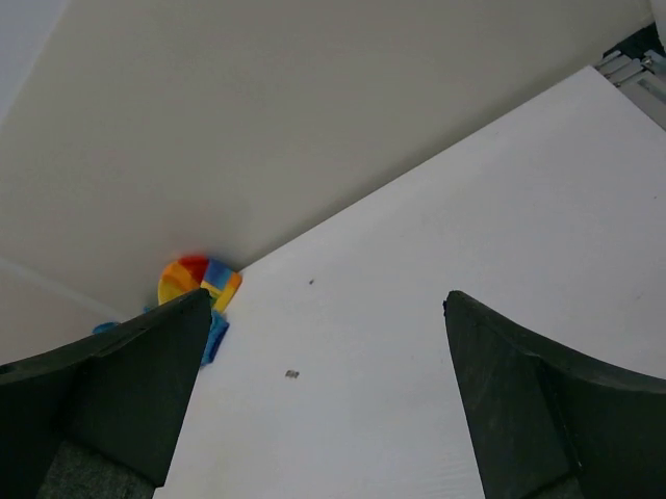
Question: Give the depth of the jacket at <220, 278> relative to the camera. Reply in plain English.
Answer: The jacket at <220, 278> appears at a camera distance of 87.2 centimeters.

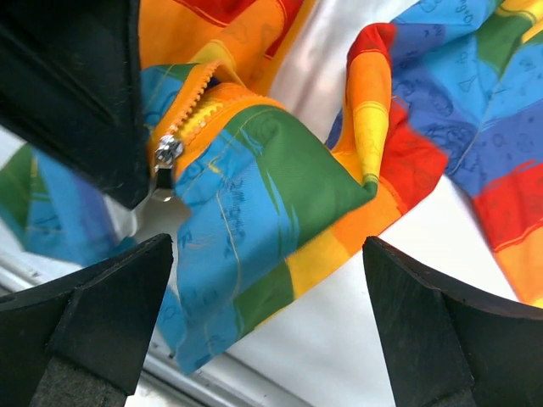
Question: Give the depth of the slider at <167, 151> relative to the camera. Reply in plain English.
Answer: The slider at <167, 151> appears at a camera distance of 14.0 centimeters.

